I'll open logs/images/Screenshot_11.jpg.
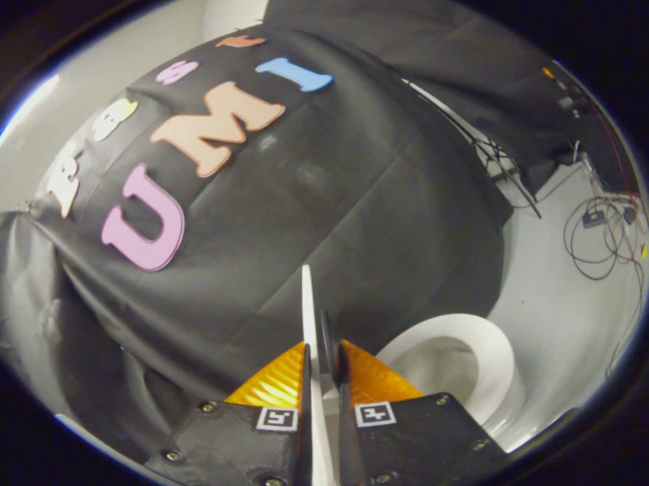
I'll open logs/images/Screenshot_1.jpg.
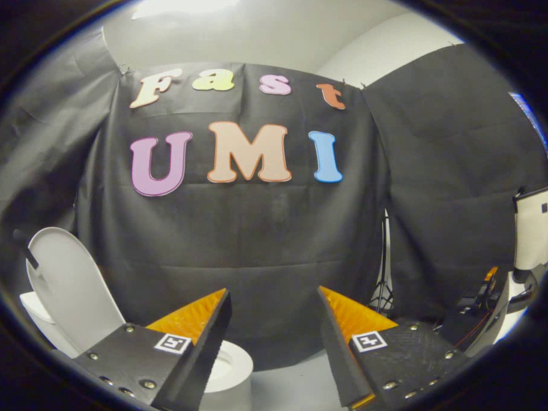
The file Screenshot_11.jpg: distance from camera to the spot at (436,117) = 697 mm
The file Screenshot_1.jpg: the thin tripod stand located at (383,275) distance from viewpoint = 840 mm
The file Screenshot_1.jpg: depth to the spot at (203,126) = 784 mm
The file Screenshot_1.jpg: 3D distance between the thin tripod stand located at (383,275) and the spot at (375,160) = 707 mm
